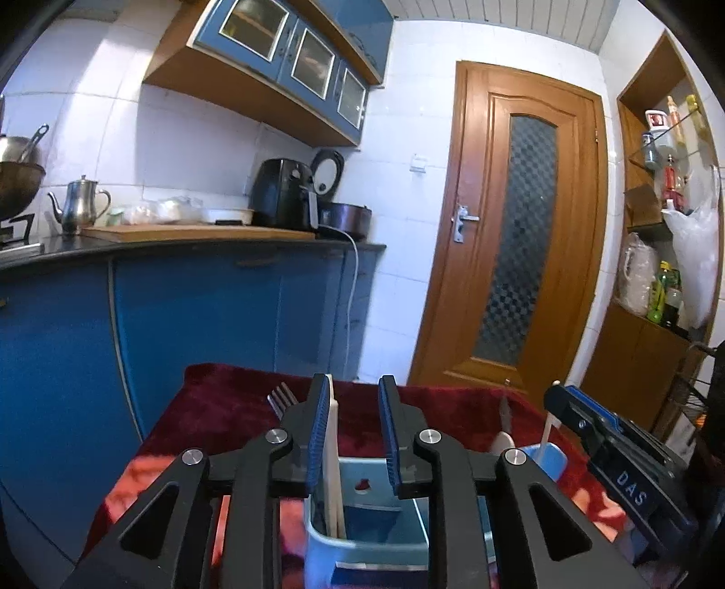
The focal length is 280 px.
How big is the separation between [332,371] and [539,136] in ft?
5.141

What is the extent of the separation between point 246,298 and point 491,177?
1191mm

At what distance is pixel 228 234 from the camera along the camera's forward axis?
1.716 ft

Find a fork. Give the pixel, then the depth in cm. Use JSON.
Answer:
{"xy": [281, 398], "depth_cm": 13.5}

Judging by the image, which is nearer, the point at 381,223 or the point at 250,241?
the point at 250,241

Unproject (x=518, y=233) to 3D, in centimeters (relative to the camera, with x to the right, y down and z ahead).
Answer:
(76.8, -36.4, 112.9)

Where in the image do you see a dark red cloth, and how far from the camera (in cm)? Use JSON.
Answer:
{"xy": [236, 407], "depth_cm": 32.5}

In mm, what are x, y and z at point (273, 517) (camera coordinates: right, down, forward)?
(-19, 48, 49)

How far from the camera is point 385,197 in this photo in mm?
1366

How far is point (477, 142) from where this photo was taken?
109.8 cm

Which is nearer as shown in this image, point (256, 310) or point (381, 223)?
point (256, 310)

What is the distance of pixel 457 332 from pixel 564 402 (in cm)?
125.1

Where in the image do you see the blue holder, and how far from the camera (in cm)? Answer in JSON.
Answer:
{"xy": [362, 543], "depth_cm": 9.2}

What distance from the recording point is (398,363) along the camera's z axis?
1510mm

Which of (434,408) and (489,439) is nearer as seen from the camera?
(489,439)

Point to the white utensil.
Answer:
(331,453)

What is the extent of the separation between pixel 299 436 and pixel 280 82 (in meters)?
1.060

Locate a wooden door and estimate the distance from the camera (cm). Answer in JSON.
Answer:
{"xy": [521, 235], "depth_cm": 112.7}

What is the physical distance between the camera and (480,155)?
1106mm

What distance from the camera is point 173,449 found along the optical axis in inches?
8.86

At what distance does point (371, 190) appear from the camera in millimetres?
1385

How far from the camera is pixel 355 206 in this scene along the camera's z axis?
47.46 inches
